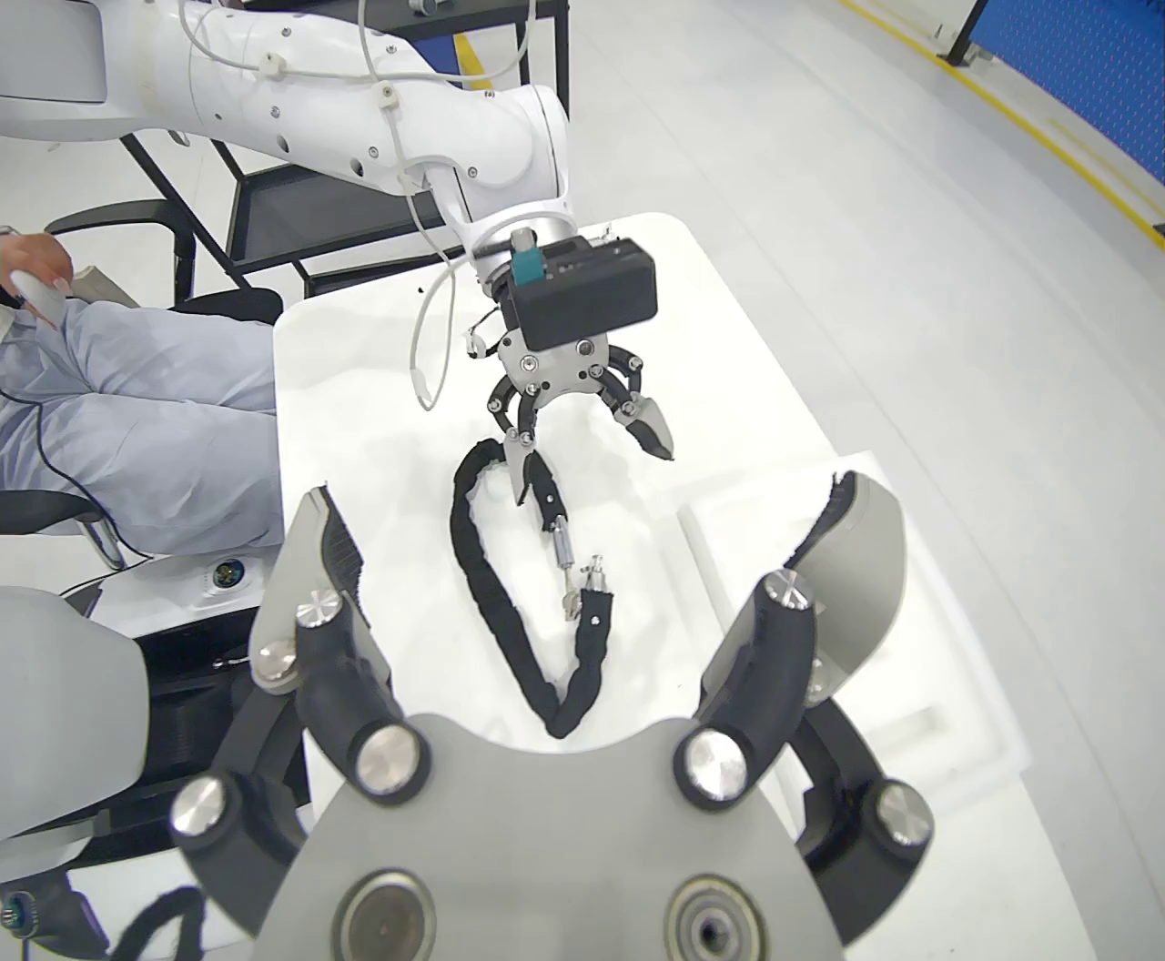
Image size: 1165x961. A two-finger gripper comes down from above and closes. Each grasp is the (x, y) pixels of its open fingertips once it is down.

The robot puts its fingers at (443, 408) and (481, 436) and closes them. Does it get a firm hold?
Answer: No

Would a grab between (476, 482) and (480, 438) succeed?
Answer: No

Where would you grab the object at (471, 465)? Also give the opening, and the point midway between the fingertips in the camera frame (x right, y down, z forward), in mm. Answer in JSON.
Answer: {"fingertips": [[463, 444], [493, 476]], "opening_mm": 53, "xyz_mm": [-102, -3, 472]}

